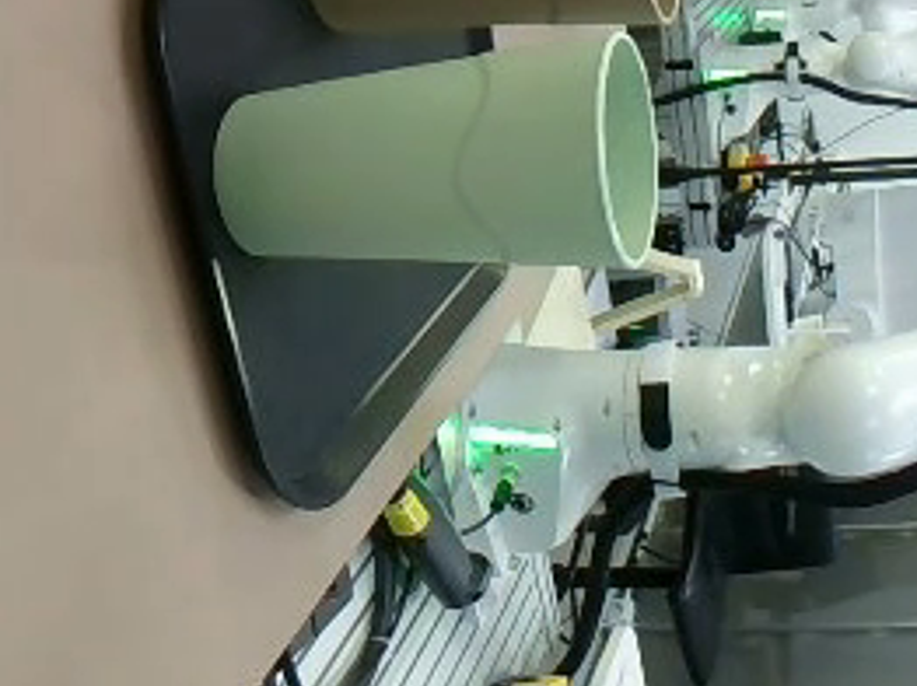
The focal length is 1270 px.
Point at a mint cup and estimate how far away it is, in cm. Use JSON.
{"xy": [516, 152], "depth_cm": 41.6}
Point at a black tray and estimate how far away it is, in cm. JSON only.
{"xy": [330, 344], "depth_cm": 59.7}
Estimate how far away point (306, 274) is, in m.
0.567
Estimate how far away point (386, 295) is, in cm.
64.7
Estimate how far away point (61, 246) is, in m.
0.385
